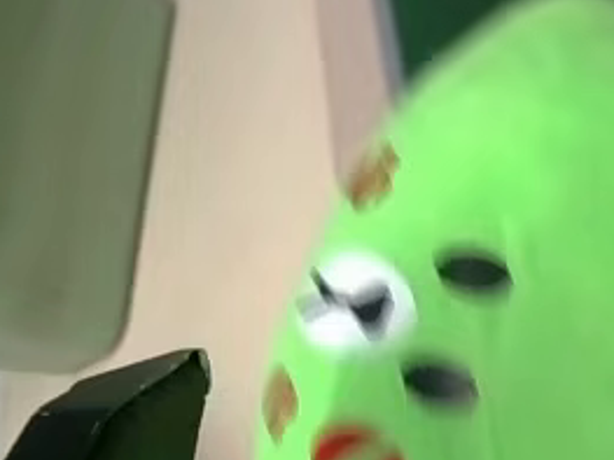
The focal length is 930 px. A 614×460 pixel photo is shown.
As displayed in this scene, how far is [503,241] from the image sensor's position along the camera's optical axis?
0.371ft

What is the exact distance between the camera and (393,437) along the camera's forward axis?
4.32 inches

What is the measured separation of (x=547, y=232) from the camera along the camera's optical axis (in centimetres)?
11.1

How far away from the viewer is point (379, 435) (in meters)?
0.110

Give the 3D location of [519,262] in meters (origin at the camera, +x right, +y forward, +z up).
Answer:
(0.026, 0.112, -0.004)

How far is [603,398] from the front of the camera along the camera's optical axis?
4.15 inches

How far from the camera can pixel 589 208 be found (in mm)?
110

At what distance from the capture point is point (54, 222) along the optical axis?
49.1 cm

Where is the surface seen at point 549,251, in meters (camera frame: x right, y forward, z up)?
(0.030, 0.110, -0.002)

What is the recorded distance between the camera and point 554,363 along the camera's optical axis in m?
0.107

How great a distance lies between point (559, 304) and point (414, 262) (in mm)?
20

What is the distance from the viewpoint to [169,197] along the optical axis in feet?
1.730

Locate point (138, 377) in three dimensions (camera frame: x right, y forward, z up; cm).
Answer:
(-1.6, 9.3, -1.5)
